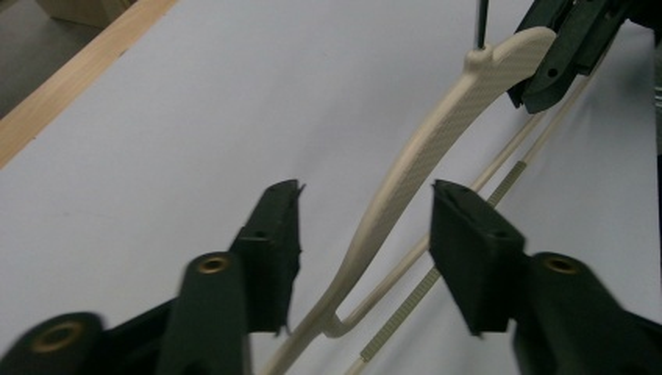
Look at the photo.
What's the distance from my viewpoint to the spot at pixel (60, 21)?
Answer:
158 cm.
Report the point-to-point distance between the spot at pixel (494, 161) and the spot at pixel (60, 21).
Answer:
208 cm.
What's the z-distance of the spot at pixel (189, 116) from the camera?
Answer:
31 cm.
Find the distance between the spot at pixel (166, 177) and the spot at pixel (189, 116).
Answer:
7 cm.
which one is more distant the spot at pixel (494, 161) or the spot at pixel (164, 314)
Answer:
The spot at pixel (494, 161).
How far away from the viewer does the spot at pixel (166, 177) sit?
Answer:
28 cm.
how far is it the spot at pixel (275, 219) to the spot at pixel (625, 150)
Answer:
28 cm.
